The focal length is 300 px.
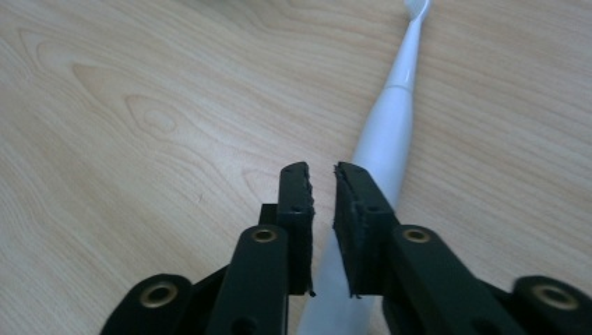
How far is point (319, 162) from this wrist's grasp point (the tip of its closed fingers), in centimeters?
4.8

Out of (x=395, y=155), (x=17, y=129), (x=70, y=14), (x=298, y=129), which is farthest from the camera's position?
(x=70, y=14)

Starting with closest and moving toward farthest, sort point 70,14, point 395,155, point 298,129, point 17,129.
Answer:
point 395,155 < point 298,129 < point 17,129 < point 70,14

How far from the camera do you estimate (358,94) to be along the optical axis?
0.175 metres

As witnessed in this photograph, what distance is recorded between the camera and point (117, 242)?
0.500 ft

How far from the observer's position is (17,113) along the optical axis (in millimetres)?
197

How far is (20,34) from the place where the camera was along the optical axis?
0.231 m

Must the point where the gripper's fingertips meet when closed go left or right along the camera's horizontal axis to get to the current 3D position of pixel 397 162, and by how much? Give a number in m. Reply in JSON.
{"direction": "right", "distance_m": 0.038}

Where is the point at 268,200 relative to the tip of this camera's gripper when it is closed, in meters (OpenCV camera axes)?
(-0.022, 0.010, 0.041)

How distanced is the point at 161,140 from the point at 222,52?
0.236ft

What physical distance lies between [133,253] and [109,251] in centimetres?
1.3

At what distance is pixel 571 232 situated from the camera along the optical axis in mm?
132

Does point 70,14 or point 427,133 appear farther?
point 70,14

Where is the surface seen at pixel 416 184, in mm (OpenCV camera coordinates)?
(60, 9, 149)

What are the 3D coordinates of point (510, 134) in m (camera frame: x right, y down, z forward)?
(0.110, -0.017, 0.155)

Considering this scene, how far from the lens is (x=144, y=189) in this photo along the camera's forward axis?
0.164 metres

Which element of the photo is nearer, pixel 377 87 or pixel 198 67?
pixel 377 87

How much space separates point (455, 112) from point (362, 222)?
4.77 inches

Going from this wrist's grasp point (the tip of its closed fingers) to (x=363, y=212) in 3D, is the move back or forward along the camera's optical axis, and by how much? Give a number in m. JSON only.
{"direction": "back", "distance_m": 0.038}

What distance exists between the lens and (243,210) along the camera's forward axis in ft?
0.501

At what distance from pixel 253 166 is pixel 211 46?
0.097 meters

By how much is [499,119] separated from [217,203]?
0.505ft

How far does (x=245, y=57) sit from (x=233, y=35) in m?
0.023

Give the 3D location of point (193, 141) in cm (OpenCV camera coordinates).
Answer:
(-5.8, -1.5, 17.4)

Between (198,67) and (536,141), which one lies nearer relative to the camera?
(536,141)

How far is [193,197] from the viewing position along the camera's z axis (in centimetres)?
15.9

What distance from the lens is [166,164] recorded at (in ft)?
0.554
